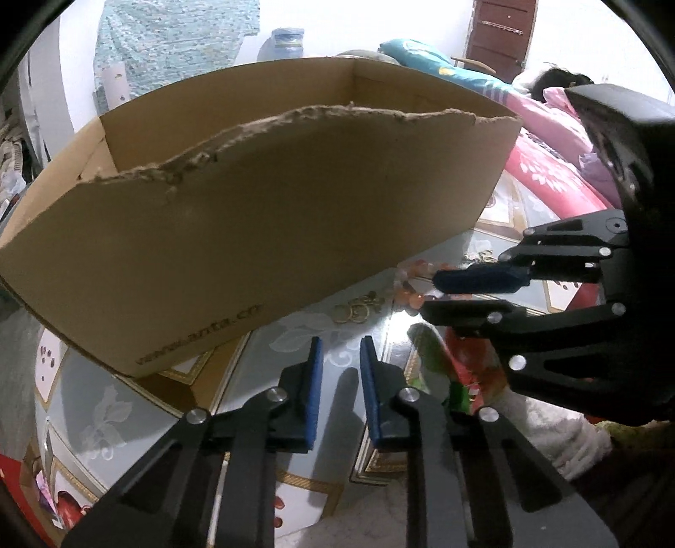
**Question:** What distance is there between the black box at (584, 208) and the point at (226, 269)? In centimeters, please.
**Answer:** No black box visible

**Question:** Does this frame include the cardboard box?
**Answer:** Yes

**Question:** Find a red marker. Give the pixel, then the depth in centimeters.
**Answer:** Red marker not visible

